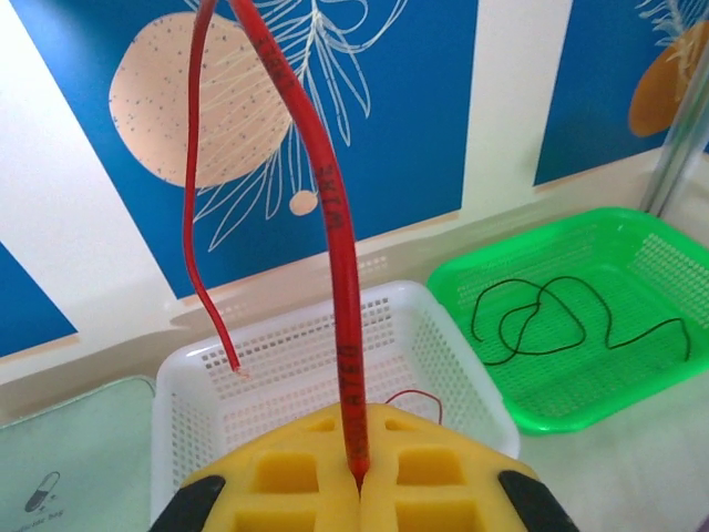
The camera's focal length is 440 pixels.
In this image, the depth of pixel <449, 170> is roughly 588 mm.
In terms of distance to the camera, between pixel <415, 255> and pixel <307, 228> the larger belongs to pixel <415, 255>.
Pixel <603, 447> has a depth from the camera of 500 mm.
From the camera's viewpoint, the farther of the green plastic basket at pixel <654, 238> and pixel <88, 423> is the green plastic basket at pixel <654, 238>.
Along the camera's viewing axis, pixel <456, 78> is 505 mm out.
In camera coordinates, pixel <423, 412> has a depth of 544 mm.
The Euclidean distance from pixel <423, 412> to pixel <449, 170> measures 319 mm.
